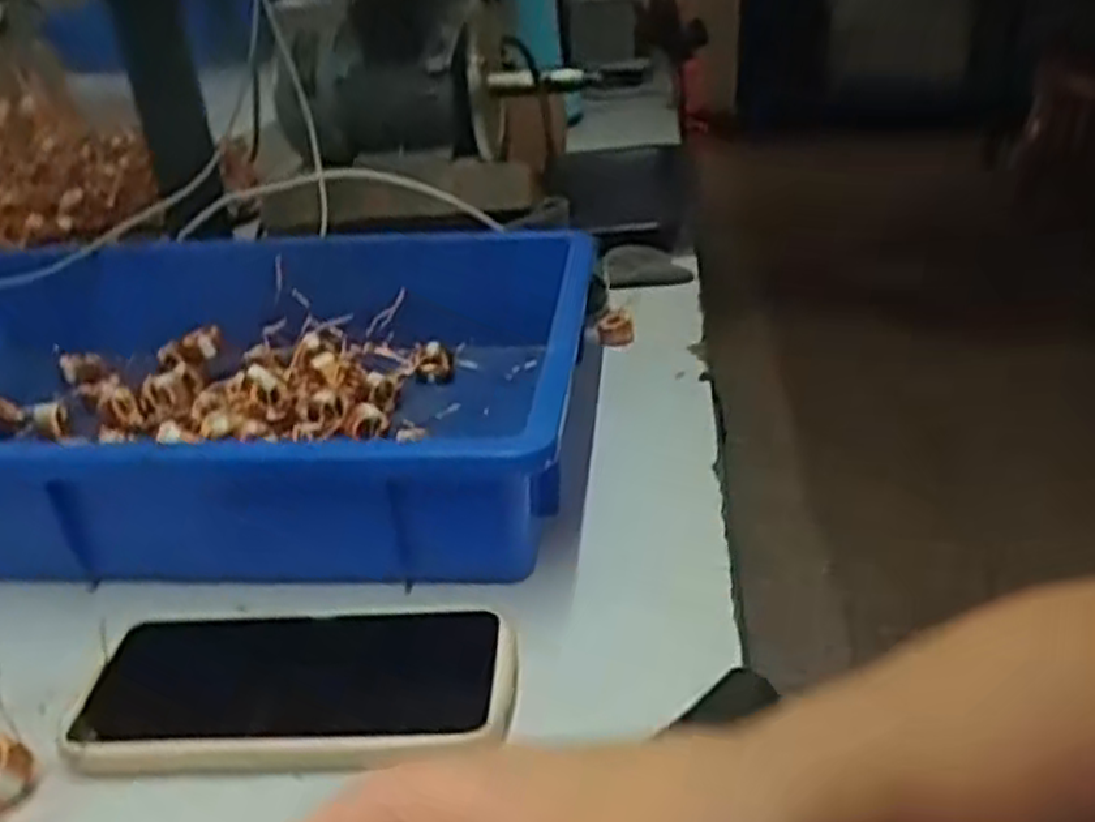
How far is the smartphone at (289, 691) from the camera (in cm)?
37.7
